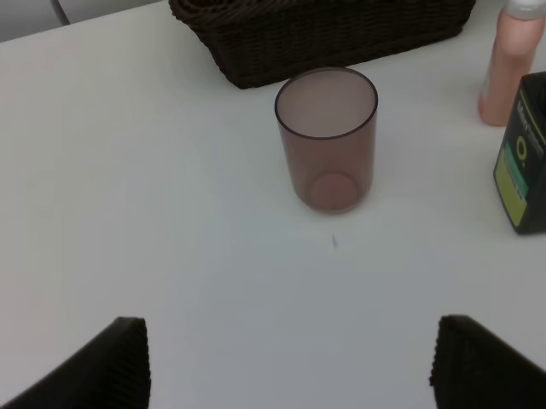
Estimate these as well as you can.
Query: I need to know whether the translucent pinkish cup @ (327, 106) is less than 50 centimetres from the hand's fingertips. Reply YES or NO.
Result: YES.
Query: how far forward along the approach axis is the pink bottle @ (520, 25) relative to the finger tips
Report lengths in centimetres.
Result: 27.3 centimetres.
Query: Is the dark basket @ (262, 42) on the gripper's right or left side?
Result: Left.
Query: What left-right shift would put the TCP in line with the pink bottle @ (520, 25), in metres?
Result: 0.164 metres to the right.
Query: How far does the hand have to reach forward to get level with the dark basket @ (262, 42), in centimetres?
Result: 35.5 centimetres.
